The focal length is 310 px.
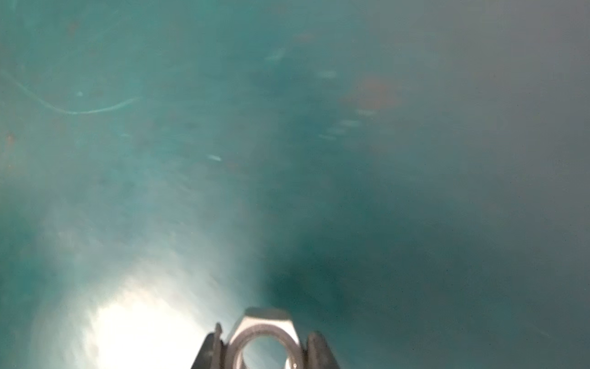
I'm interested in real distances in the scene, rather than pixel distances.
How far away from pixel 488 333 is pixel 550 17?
0.410ft

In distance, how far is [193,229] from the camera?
127 mm

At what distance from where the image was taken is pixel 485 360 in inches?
5.34

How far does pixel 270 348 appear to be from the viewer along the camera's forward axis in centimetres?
8.4

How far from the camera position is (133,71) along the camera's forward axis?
126 mm

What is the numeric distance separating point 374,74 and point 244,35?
0.06 m

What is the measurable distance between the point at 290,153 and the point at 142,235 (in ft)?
0.23

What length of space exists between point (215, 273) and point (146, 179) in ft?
0.16

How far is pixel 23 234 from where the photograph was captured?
0.399 feet

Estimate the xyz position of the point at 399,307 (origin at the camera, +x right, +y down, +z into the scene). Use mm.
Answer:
(42, 47, 133)

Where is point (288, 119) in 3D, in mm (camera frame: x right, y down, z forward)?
(-3, -26, 131)

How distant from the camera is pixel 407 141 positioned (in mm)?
135

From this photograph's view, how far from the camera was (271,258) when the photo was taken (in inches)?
5.10

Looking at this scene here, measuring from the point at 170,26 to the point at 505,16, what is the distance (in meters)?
0.14

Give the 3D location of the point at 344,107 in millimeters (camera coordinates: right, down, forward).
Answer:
(20, -31, 133)

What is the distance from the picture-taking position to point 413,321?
0.13 metres

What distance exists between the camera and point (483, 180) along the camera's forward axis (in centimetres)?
13.7

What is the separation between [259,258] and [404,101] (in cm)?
8.6
